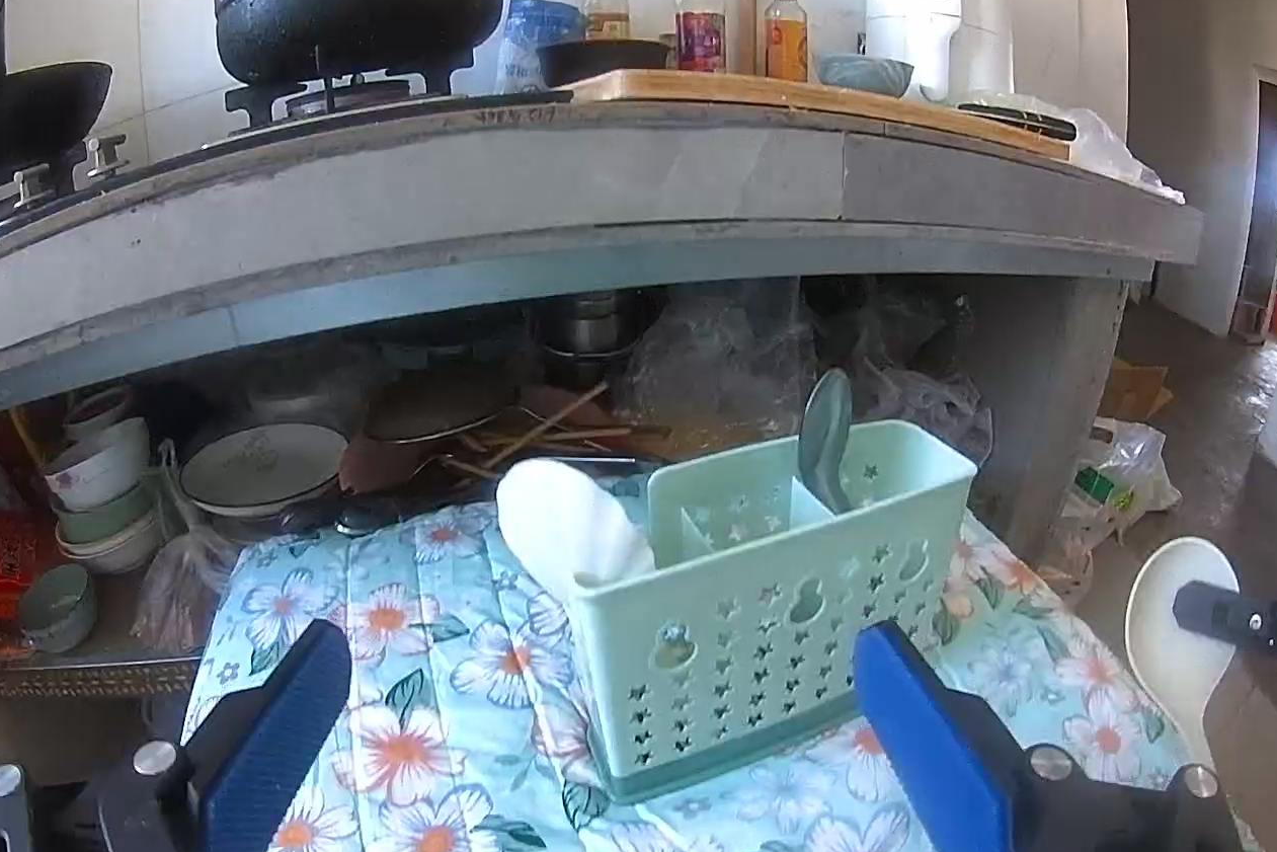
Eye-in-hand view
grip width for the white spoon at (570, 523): 5.3cm
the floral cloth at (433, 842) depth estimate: 24.0cm
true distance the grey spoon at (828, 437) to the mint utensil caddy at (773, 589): 6.8cm
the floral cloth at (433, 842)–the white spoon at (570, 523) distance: 17.0cm
